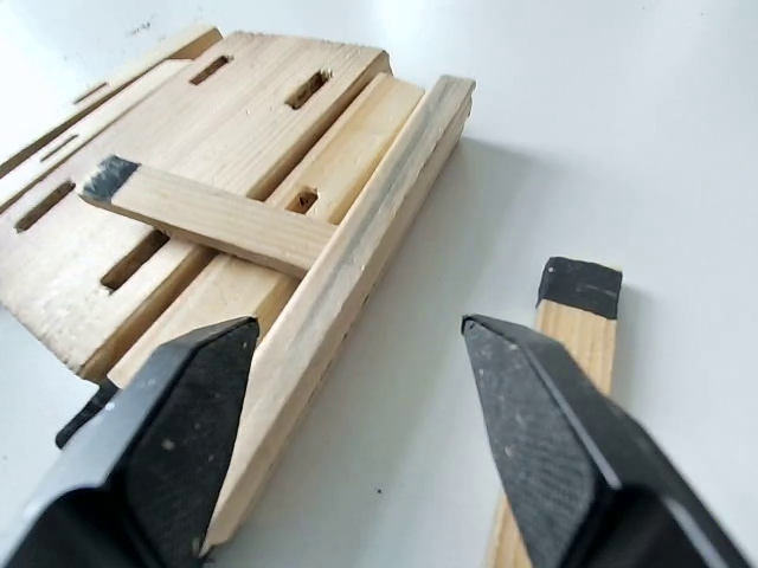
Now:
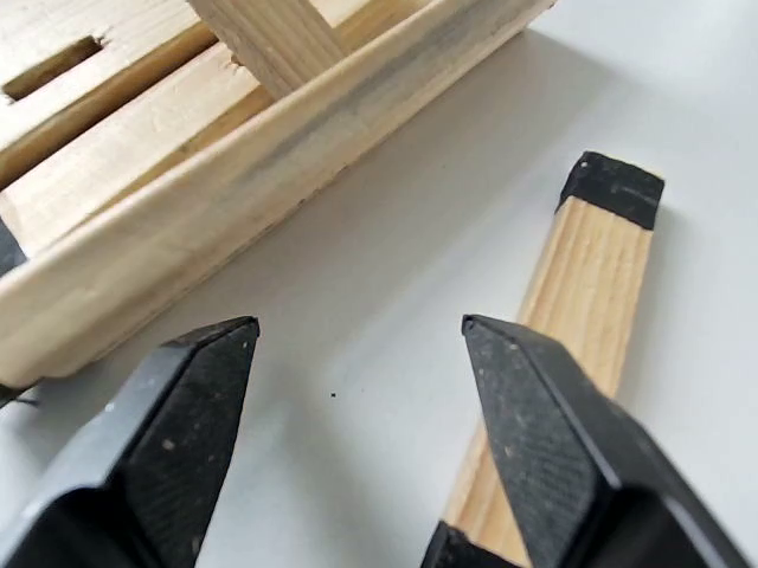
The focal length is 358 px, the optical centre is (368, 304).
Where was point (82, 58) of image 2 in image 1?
[156, 247]
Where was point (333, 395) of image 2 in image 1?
[379, 492]
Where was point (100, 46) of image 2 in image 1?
[167, 236]
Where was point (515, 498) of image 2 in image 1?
on the gripper
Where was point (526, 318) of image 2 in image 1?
hidden
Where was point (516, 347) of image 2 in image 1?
on the gripper
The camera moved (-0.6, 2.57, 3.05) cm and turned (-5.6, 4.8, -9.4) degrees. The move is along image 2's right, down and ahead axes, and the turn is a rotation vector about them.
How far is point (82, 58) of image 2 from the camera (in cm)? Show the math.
Same point in image 1: (156, 247)
Lens distortion: small
Without the rotation = (156, 247) rotated by (5.6, -4.8, 9.4) degrees = (123, 167)
Parallax in y = 167 − 58 = 109 px
Pixels from centre = 167 − 304 = -137 px
Depth = (focal length × move down − pixels from centre × move ahead) ÷ parallax = (358 × 2.57 − (-137) × 3.05) ÷ 109 = (920.06 − (-417.85)) ÷ 109 = 1337.91 ÷ 109 = 12.3 cm
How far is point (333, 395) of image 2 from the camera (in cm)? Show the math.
Same point in image 1: (379, 492)
Lens distortion: small
Without the rotation = (379, 492) rotated by (5.6, -4.8, 9.4) degrees = (322, 447)
Parallax in y = 447 − 395 = 52 px
Pixels from centre = 447 − 304 = 143 px
Depth = (focal length × move down − pixels from centre × move ahead) ÷ parallax = (358 × 2.57 − 143 × 3.05) ÷ 52 = (920.06 − 436.15) ÷ 52 = 483.91 ÷ 52 = 9.3 cm
